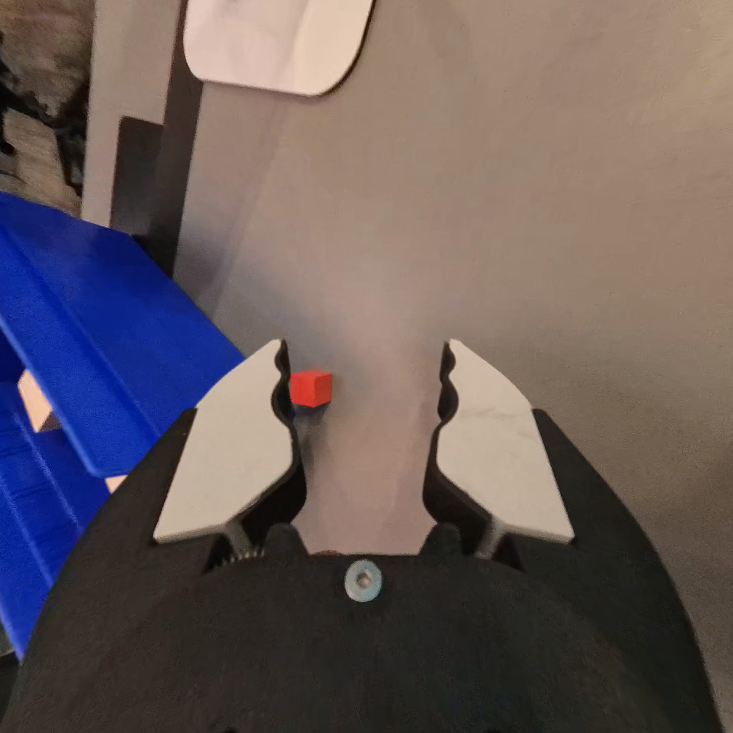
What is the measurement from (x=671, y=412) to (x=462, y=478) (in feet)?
0.426

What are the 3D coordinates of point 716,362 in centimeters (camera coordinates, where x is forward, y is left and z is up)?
(12.6, -14.4, 0.2)

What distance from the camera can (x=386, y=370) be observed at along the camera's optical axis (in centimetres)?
19.7

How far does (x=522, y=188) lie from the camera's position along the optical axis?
0.497 ft

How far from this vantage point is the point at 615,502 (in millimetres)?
64

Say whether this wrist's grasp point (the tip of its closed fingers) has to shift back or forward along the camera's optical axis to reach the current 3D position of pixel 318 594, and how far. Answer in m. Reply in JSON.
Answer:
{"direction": "back", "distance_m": 0.095}

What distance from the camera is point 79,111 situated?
5.054ft

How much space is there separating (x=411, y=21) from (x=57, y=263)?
26.0cm

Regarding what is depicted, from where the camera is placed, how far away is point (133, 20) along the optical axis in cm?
27.4

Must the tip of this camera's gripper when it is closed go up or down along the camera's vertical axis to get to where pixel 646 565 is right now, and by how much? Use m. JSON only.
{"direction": "down", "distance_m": 0.046}

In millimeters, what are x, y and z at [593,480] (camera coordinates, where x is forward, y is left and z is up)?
(69, -51, -25)

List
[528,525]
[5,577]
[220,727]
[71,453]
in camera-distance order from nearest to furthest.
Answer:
[220,727], [528,525], [5,577], [71,453]

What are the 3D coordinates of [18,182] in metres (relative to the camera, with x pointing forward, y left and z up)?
(2.226, 2.522, 1.333)

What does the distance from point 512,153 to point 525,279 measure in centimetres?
6.2

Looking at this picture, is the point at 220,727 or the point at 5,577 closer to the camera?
the point at 220,727

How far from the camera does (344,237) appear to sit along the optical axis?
20.1 centimetres

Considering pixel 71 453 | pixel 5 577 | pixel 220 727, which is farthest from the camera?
pixel 71 453

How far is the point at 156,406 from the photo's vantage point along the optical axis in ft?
0.514

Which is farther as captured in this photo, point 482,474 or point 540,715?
point 482,474

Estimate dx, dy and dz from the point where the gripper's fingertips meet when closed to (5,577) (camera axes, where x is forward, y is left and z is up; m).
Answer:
(0.080, 0.261, -0.163)

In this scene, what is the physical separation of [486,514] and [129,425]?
0.509 feet

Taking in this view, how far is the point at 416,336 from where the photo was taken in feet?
0.607

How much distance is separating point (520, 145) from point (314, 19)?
15.6 cm

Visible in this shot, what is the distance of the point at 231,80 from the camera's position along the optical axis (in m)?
0.225

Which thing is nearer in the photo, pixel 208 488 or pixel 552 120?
pixel 208 488

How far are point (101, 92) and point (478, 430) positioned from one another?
0.475 meters

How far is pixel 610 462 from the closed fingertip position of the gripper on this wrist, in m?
0.130
